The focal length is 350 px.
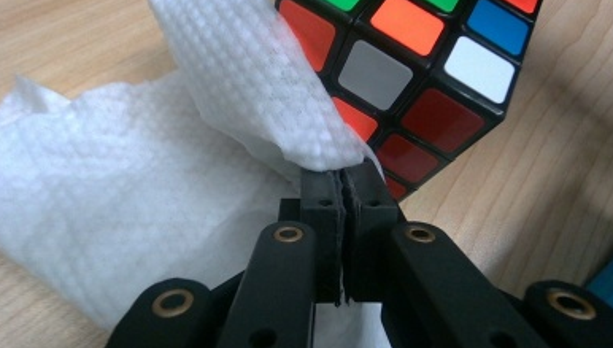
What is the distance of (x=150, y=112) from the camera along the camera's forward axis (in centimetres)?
10.6

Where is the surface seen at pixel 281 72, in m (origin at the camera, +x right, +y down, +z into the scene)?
(-0.006, -0.023, 0.079)

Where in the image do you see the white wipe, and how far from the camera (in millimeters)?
(124, 193), 92 millimeters

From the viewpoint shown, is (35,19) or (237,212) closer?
(237,212)

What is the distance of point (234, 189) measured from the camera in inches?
3.90

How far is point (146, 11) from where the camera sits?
0.433 ft

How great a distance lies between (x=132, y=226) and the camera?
0.087 metres

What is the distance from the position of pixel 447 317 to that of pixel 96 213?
87mm

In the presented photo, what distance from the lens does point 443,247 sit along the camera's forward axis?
0.061 meters

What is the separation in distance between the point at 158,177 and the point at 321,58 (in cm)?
5.5

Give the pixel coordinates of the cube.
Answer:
(408, 65)

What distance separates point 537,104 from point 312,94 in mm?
138

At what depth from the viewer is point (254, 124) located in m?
0.083

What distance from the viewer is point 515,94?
16.3 centimetres

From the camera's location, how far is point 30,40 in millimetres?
115

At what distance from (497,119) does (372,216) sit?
32mm

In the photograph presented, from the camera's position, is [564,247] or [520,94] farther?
[520,94]

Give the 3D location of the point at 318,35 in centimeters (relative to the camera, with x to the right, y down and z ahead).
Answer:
(0.2, -2.9, 7.2)

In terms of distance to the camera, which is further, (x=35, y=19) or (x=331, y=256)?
(x=35, y=19)
